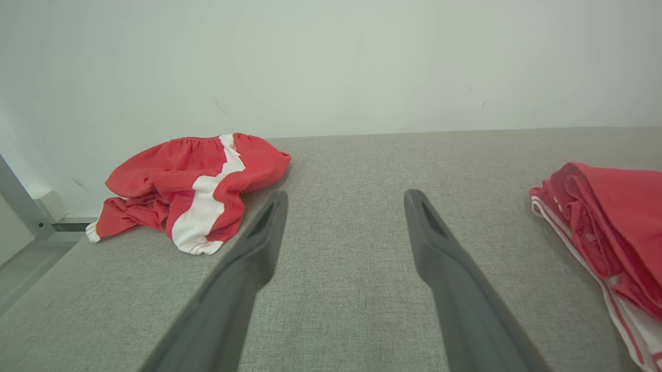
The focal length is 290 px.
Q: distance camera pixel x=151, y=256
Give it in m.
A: Roughly 0.278 meters
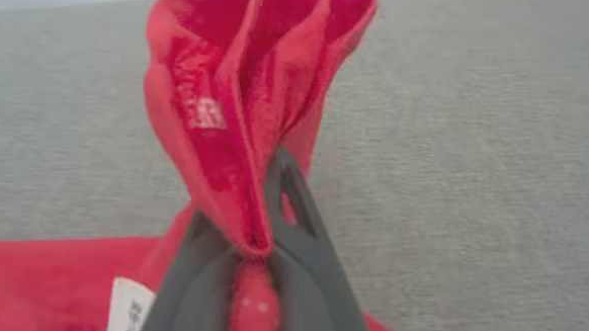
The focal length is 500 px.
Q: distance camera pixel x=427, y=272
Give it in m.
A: Roughly 0.194 meters
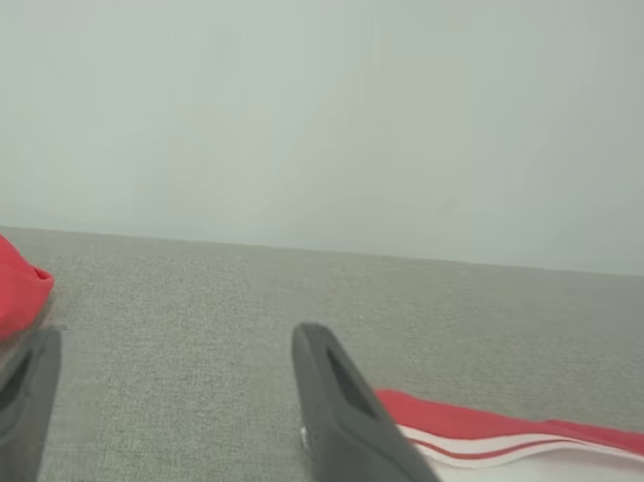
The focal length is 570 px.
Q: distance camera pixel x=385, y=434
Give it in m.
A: Roughly 0.086 meters
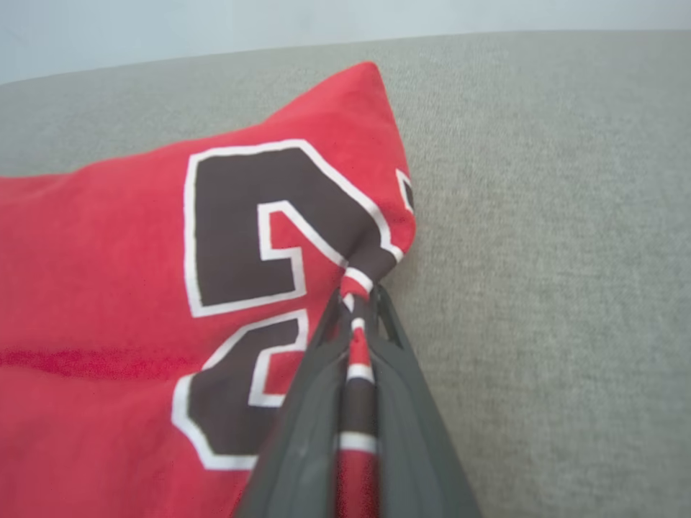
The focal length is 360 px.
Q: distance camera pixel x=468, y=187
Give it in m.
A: Roughly 0.144 meters
